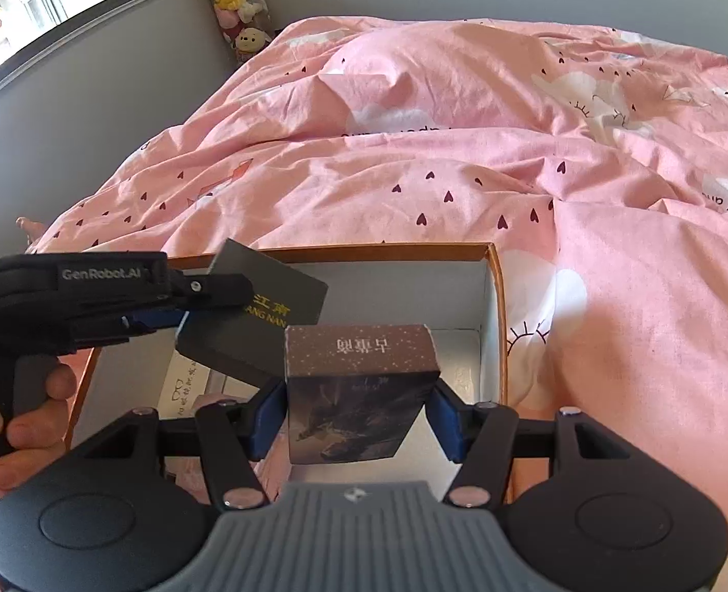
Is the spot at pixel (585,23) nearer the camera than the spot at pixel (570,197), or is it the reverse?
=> the spot at pixel (570,197)
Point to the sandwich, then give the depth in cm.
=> I'd need a view that shows the sandwich, and this one doesn't.
